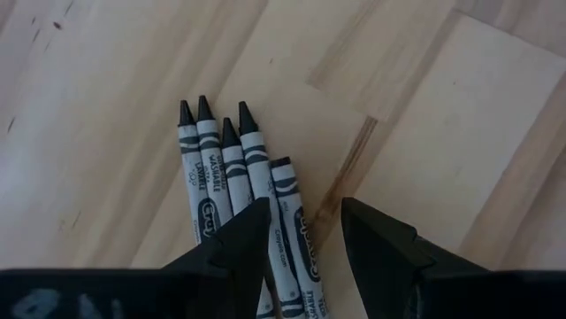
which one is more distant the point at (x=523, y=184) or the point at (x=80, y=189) point at (x=80, y=189)
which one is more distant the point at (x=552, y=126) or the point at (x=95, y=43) point at (x=95, y=43)
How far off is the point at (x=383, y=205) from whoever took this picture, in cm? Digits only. 11.3
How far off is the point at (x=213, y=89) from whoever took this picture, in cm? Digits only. 12.2
